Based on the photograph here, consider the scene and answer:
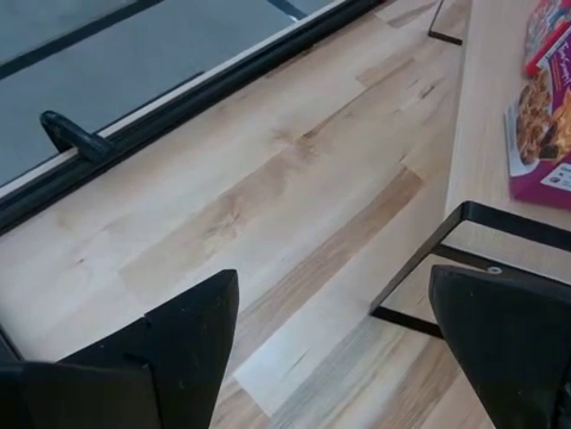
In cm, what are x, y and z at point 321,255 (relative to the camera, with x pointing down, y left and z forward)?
(3.8, -3.4, 35.3)

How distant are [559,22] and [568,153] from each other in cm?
12.6

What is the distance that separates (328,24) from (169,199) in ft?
1.006

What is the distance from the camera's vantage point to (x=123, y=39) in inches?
60.66

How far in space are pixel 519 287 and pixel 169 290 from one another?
0.952ft

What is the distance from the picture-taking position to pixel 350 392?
300mm

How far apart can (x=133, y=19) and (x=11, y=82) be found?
1.732 ft

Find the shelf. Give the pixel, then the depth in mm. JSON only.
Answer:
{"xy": [484, 142], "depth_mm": 242}

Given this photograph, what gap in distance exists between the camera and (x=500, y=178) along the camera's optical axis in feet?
0.753

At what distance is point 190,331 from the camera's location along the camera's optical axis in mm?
74

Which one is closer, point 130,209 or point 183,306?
point 183,306

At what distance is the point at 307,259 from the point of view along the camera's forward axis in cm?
35.0

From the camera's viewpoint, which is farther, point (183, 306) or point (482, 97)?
point (482, 97)

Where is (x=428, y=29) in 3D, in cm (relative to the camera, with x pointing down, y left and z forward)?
(-25.7, -19.9, 52.7)

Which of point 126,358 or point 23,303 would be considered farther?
point 23,303

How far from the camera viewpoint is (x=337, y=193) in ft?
1.267

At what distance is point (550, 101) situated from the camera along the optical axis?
0.205 metres

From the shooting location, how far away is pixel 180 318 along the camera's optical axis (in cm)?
7.4
